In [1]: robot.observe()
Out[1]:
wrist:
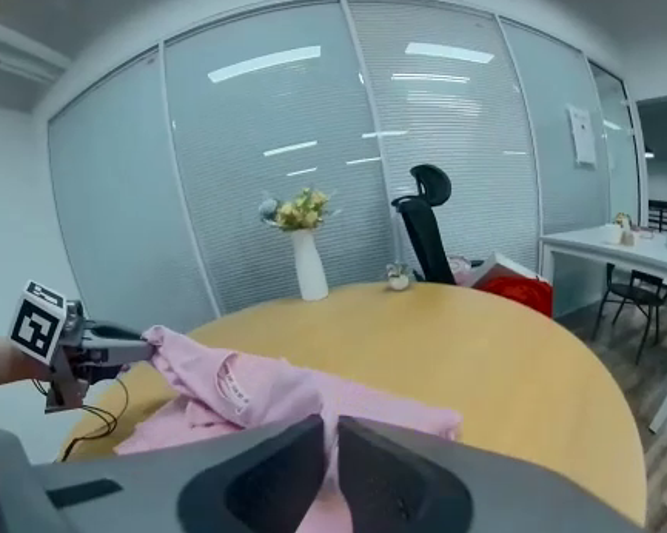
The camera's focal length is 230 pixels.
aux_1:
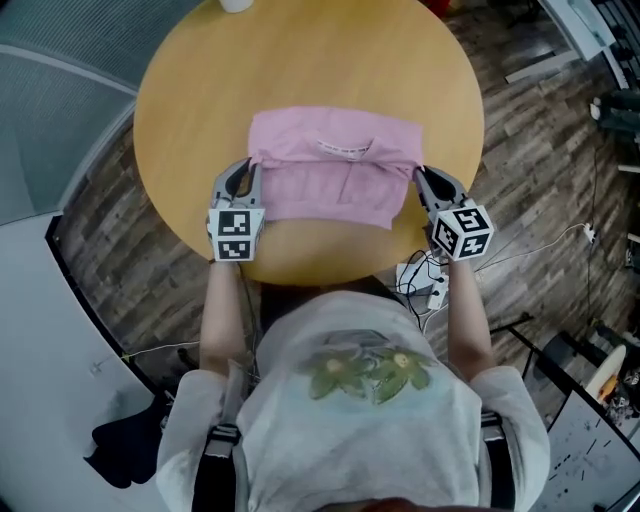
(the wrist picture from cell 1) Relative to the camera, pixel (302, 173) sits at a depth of 117.9cm.
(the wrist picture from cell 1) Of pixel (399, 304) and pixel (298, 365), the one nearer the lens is pixel (298, 365).
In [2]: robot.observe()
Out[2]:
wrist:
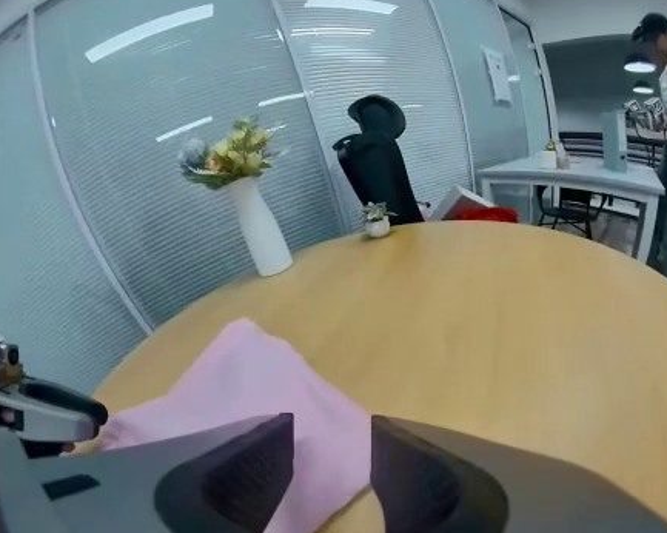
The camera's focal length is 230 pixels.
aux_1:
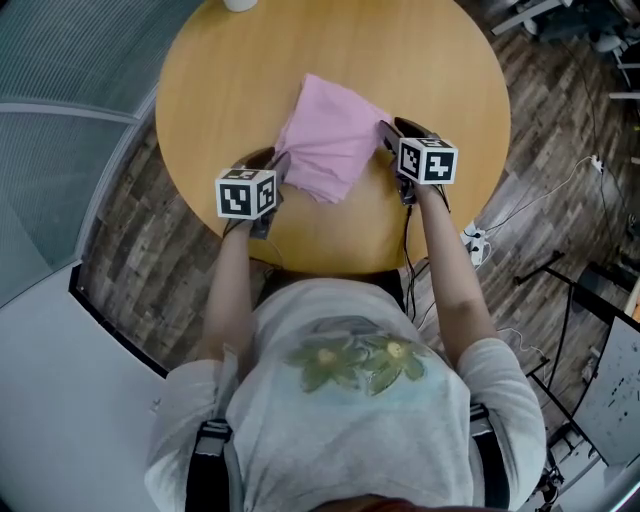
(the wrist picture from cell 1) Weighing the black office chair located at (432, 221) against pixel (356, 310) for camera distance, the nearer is pixel (356, 310).
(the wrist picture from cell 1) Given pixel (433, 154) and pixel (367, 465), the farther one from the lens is pixel (433, 154).
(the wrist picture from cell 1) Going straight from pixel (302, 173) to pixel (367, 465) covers 125.4cm.
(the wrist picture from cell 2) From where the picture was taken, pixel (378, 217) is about 56.2cm away.
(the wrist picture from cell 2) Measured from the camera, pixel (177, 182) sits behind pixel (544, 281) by 59.2cm.
